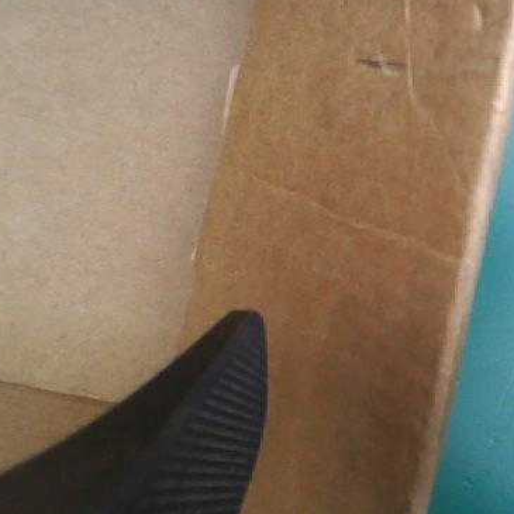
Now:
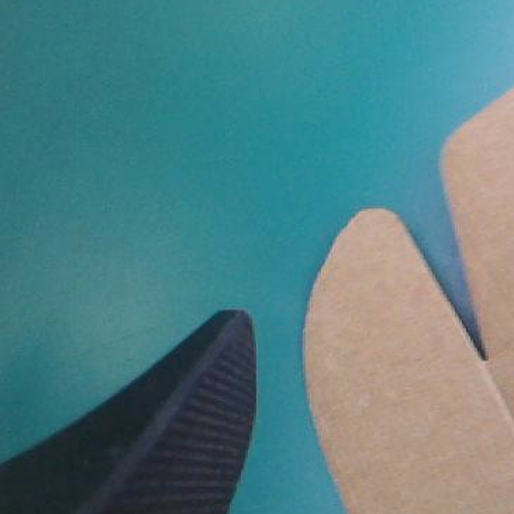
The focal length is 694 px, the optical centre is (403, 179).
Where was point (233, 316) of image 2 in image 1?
on the gripper
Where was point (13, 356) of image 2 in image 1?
out of view
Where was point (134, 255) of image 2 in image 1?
out of view
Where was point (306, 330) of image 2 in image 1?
hidden
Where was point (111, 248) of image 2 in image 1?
out of view
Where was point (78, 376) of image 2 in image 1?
out of view
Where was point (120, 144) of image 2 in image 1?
out of view
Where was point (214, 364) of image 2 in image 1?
on the gripper
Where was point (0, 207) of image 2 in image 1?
out of view
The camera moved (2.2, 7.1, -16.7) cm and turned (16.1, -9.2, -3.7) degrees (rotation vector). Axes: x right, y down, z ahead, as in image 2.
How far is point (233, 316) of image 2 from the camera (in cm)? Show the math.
In image 1: it moves with the camera, so can't triangulate
Depth by eye: about 11.5 cm
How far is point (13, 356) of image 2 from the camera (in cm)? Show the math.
In image 1: out of view, so can't triangulate
Depth by eye: about 40.1 cm
